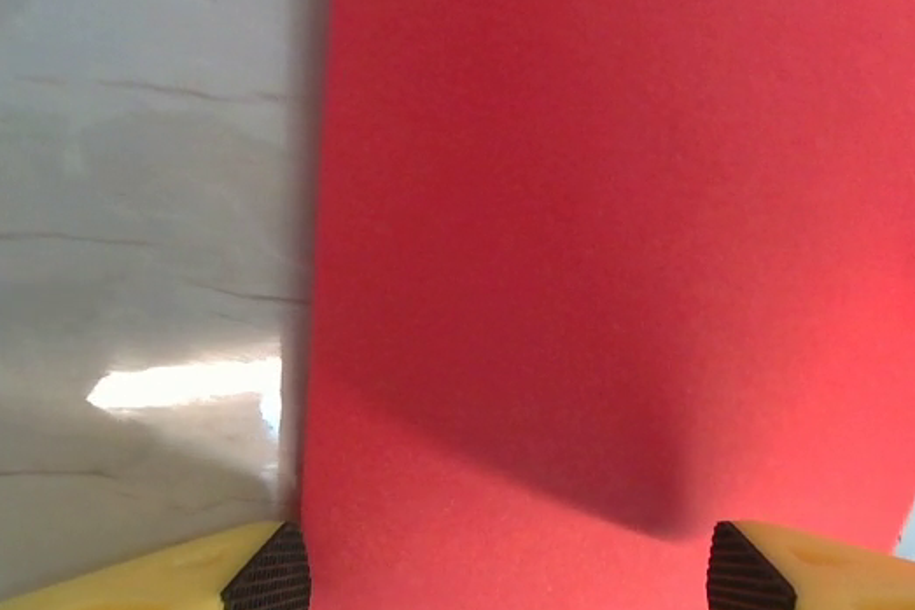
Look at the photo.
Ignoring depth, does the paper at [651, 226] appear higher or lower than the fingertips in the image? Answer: higher
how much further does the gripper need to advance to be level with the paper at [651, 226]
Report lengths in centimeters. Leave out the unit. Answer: 2.2
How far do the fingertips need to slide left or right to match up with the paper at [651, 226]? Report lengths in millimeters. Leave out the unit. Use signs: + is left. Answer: -20
